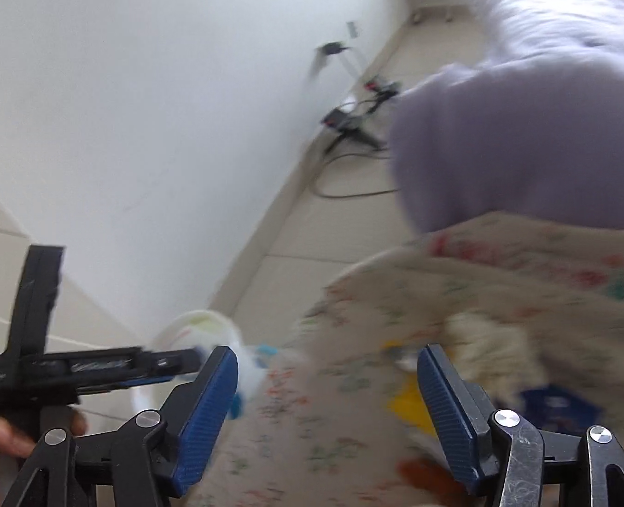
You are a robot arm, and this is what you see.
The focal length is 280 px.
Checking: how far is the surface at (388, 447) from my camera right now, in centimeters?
21.9 centimetres.
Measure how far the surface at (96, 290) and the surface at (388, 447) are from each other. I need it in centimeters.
51.6 centimetres.
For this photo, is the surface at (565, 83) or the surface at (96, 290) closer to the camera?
The surface at (565, 83).
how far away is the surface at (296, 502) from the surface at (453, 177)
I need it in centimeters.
29.8 centimetres.
